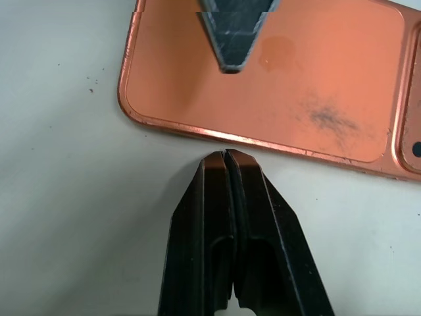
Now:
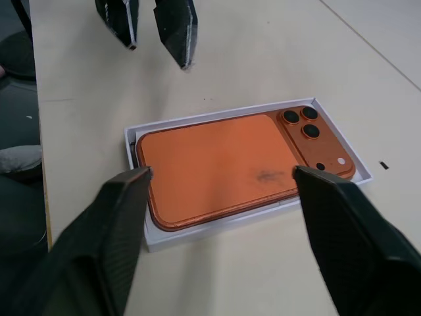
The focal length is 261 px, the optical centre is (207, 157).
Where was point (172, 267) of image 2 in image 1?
out of view
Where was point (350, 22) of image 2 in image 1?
out of view
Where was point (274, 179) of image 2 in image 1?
moved
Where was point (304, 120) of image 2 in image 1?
out of view
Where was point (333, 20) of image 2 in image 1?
out of view
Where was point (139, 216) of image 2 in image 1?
on the gripper
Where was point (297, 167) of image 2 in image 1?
on the gripper
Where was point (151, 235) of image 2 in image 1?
out of view
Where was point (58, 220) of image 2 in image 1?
out of view
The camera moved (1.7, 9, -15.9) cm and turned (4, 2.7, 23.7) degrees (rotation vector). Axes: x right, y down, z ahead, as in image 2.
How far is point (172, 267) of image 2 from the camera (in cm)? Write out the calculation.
Same point in image 1: out of view, so can't triangulate
Depth by eye ~ 17.4 cm
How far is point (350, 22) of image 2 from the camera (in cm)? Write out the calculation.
Same point in image 1: out of view, so can't triangulate
Depth by eye ~ 40.0 cm
